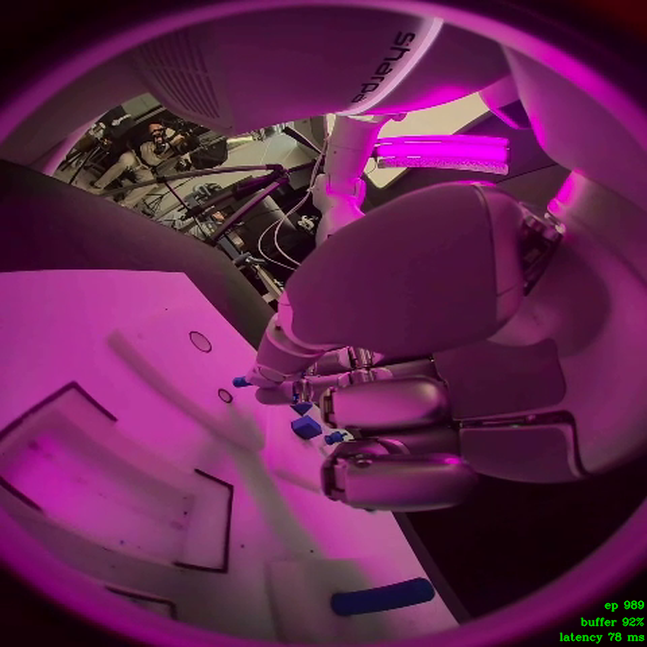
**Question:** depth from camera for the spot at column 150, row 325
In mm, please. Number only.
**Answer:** 111

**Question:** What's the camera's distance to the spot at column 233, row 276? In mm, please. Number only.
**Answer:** 472

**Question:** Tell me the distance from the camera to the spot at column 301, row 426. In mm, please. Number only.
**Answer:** 166

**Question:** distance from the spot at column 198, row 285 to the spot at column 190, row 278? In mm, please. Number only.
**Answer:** 14

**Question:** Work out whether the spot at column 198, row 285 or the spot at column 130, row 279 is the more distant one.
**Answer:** spot at column 198, row 285

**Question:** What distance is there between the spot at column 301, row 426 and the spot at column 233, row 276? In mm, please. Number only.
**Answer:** 431

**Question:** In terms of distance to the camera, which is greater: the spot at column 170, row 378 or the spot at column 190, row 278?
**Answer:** spot at column 190, row 278

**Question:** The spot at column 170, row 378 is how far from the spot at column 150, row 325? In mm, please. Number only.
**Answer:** 45

